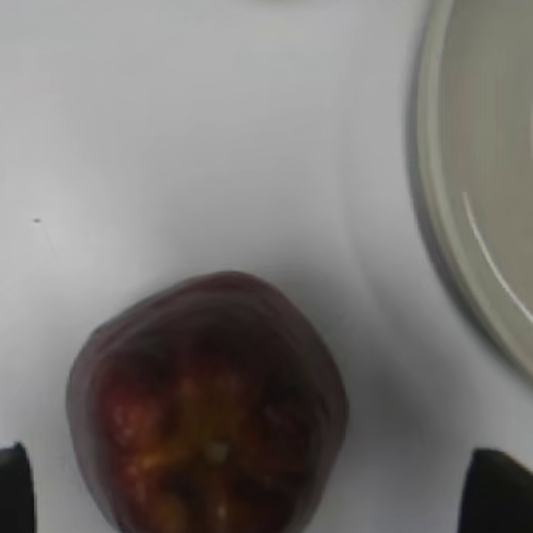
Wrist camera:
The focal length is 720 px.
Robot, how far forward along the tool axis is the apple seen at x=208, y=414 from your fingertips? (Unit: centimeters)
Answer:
approx. 3.1 centimeters
